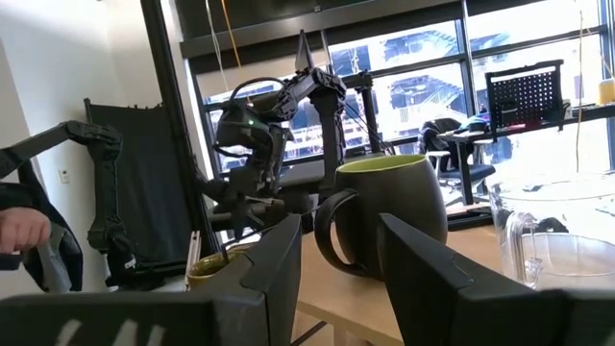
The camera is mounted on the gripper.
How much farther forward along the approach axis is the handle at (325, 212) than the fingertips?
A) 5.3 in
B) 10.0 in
A
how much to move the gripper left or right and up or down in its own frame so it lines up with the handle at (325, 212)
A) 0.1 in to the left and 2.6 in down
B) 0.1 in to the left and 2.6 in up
A
